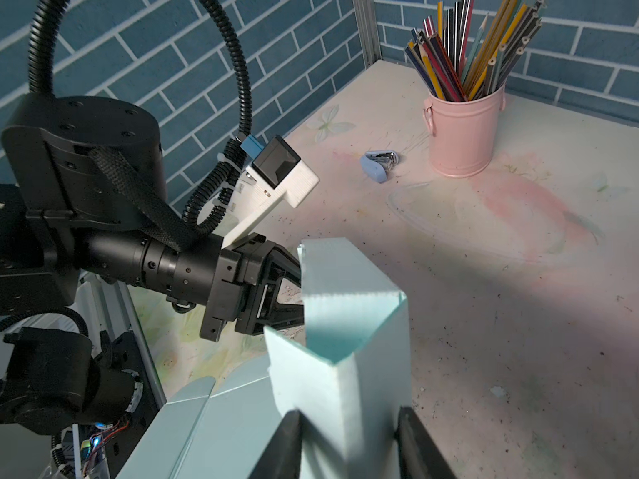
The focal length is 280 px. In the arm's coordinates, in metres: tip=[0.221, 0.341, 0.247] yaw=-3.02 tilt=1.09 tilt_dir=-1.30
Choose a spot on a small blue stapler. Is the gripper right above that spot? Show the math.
Small blue stapler: pixel (380, 165)
Where the gripper would land: (342, 423)
Error right in the image ≈ 0.009 m
Error up in the image ≈ 0.366 m
Image right, in the arm's axes = (cos(yaw), sin(yaw)) = (cos(-3.02), sin(-3.02)) = (-0.993, -0.121)
Image up, in the arm's axes = (-sin(yaw), cos(yaw)) = (0.121, -0.993)
Move = error right * image right + error up * image up = 0.009 * (-0.993, -0.121) + 0.366 * (0.121, -0.993) = (0.035, -0.365) m
New position = tip + move = (0.221, 0.341) + (0.035, -0.365) = (0.256, -0.024) m
Distance to move = sqrt(0.035^2 + (-0.365)^2) = 0.367 m
Lined up (within 0.02 m)? 0.367 >= 0.02, so no
